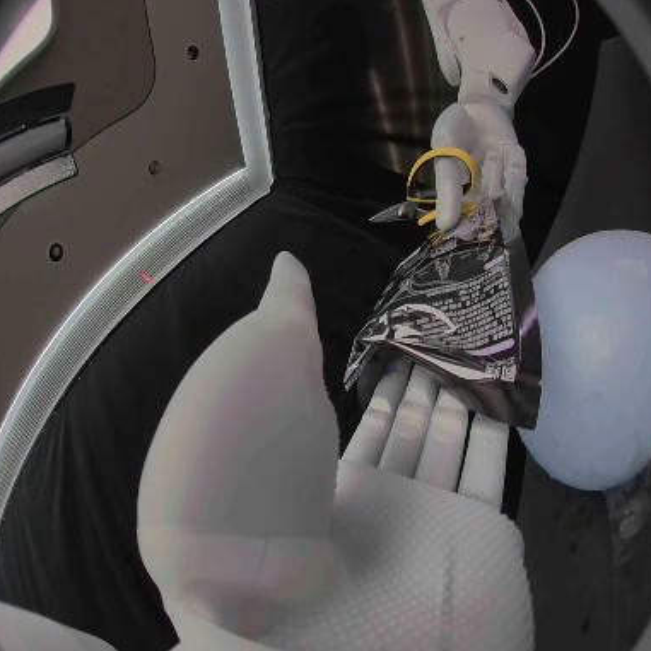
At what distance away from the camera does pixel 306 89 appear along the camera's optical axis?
3.621 ft

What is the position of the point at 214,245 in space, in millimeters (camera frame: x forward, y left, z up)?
(1299, 671, 403)

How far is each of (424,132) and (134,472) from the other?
1.724 metres

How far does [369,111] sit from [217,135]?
865 mm

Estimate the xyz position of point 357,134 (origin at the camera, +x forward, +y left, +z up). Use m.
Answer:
(1.157, -0.183, 0.869)

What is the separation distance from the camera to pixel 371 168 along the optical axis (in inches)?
49.09

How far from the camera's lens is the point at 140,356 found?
854 mm

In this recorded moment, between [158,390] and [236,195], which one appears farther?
[236,195]

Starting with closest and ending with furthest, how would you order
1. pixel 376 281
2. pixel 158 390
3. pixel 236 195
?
pixel 158 390 < pixel 376 281 < pixel 236 195

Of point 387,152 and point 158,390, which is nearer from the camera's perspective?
point 158,390

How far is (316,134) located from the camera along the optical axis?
1.264 m

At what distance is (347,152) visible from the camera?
125.4cm

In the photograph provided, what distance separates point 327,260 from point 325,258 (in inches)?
0.53

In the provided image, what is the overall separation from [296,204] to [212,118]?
69.4 cm

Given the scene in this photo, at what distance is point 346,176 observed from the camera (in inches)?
53.55

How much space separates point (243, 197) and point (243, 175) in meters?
0.125

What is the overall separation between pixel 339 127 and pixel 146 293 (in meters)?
1.333

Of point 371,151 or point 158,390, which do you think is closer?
point 158,390

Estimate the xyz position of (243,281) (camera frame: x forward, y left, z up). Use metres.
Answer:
(1.093, 0.400, 0.179)

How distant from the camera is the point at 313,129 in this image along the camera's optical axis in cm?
125.3

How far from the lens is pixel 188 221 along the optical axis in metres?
1.194

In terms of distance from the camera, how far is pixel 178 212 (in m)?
1.126

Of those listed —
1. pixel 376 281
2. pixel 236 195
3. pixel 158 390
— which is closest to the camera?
pixel 158 390
